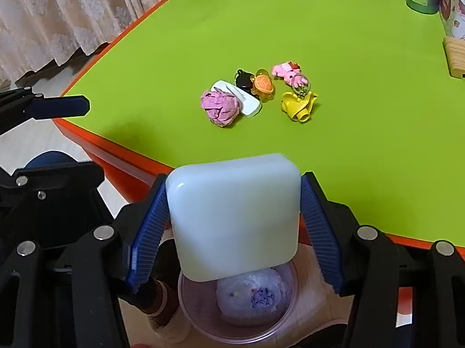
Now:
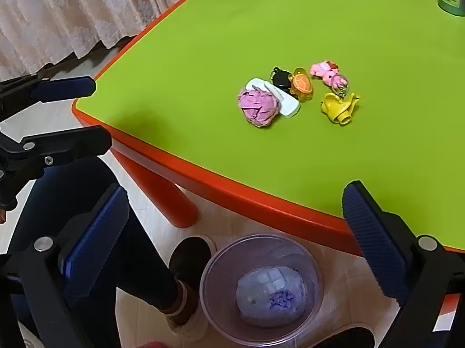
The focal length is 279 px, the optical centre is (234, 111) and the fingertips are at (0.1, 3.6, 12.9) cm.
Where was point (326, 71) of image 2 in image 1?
[287, 71]
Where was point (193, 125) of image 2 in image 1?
[160, 125]
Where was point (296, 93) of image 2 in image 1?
[257, 93]
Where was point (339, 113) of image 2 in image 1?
[298, 110]
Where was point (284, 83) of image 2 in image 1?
[247, 84]
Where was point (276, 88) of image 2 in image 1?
[239, 89]
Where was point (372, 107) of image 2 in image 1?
[332, 104]
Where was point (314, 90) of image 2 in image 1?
[276, 90]
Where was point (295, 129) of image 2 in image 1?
[256, 127]
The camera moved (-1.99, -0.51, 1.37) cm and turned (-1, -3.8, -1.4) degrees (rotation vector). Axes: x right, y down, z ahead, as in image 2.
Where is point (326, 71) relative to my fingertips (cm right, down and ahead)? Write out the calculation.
Same point in image 1: (287, 71)
Lens distortion: too large to triangulate
Depth ≈ 30.1 cm
Right of the camera ≈ 10.5 cm
Down from the camera ≈ -4.5 cm
From the fingertips = (right, down, depth) - fingertips = (10.5, -4.5, 30.1) - (0.1, 3.6, 12.9) = (10.4, -8.1, 17.2) cm
Between the fingers? no
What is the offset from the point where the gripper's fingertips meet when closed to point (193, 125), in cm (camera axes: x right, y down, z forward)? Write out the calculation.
Same point in image 1: (160, 125)
Lens distortion: too large to triangulate
Depth ≈ 31.0 cm
Right of the camera = (x - centre x) · depth / focal length = (193 - 234) · 31.0 / 279 = -4.6 cm
Down from the camera = (y - centre y) · depth / focal length = (125 - 111) · 31.0 / 279 = 1.6 cm
From the fingertips = (right, down, depth) - fingertips = (-4.6, 1.6, 31.0) - (0.1, 3.6, 12.9) = (-4.7, -2.0, 18.1) cm
Between the fingers? no
